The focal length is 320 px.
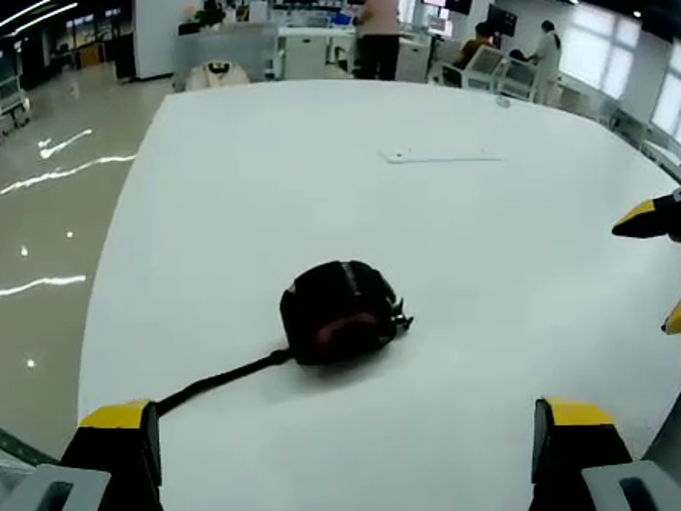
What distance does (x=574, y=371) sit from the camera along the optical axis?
0.866 ft

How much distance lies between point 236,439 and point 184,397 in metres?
0.056

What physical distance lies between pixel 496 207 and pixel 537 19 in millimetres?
7275

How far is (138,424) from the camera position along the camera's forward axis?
7.5 cm

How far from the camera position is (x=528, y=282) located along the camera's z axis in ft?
1.169

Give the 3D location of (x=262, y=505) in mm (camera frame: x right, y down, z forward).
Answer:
(-58, 176, 174)

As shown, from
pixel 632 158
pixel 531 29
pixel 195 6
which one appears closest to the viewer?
pixel 632 158

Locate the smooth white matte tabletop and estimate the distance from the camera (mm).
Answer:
(427, 195), 475 mm

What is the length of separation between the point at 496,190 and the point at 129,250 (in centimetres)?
57.3

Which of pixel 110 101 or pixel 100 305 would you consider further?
pixel 110 101

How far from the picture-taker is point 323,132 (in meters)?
0.613

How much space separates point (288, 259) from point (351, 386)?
15.6 centimetres

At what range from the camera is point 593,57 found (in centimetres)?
381.6

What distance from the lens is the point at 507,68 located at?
2.821 metres

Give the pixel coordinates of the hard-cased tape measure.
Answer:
(343,314)

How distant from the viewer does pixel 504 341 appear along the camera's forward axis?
29.2 centimetres

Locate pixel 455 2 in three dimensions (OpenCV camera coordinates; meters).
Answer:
(1.748, -4.021, 3.747)

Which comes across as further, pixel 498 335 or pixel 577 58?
pixel 577 58

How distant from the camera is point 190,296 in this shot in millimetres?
300

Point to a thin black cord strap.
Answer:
(221, 378)
